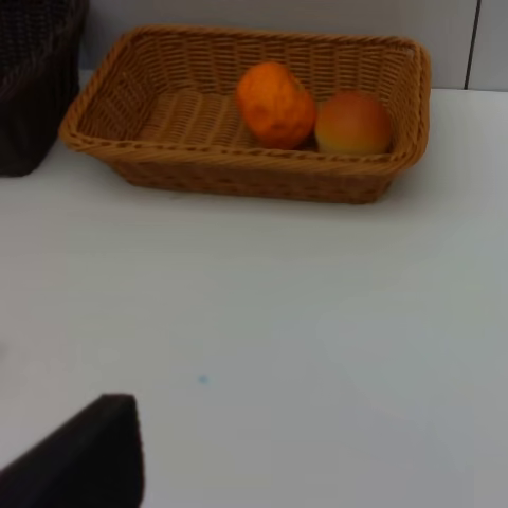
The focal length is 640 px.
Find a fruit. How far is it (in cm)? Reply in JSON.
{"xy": [276, 106], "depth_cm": 50.0}
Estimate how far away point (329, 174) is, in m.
0.45
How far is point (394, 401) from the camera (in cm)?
38.0
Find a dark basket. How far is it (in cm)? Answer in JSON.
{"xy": [24, 20], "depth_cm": 60.2}
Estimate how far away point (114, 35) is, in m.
0.63
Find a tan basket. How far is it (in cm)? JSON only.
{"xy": [156, 115], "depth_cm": 57.8}
